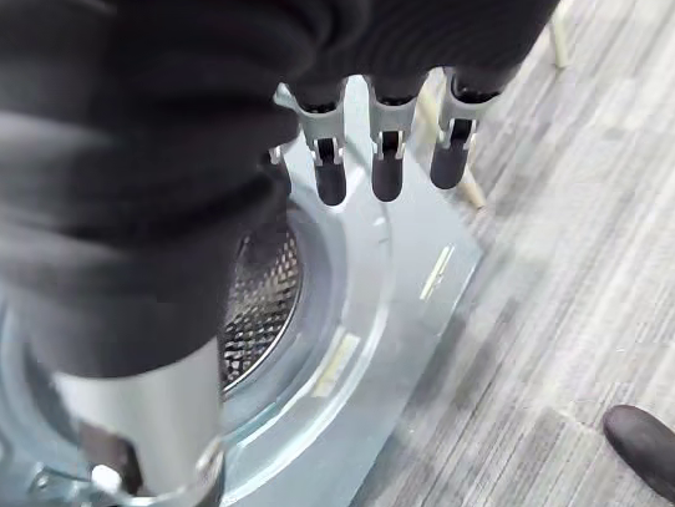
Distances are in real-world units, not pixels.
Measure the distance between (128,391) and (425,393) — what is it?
614mm

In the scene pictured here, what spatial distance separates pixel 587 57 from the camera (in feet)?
2.389

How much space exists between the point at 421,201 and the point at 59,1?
46.4 centimetres

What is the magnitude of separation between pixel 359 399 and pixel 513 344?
0.800 ft

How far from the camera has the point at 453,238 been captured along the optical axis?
562mm

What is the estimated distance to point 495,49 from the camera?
0.262 feet

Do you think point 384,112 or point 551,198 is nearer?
point 384,112

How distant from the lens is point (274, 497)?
0.476 m

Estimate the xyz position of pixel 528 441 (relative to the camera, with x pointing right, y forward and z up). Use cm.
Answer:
(25.5, 52.2, -25.2)

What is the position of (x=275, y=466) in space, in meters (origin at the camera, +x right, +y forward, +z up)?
(-0.073, 0.462, -0.252)

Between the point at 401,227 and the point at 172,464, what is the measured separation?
423 mm

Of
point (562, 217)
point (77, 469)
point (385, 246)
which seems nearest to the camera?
point (77, 469)

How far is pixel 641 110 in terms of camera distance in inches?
24.98

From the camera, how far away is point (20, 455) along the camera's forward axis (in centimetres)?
30.8

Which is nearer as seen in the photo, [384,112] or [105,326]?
[105,326]

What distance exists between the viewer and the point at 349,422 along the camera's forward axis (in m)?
0.523

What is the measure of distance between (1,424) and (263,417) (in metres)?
0.233

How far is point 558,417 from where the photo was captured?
1.691ft

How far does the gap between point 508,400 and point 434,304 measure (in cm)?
16.7

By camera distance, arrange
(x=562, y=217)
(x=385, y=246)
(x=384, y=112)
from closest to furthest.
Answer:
(x=384, y=112), (x=385, y=246), (x=562, y=217)

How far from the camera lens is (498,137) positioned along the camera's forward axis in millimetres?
753

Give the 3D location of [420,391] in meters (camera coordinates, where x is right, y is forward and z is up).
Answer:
(0.132, 0.621, -0.220)

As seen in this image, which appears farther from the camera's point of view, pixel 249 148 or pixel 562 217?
pixel 562 217
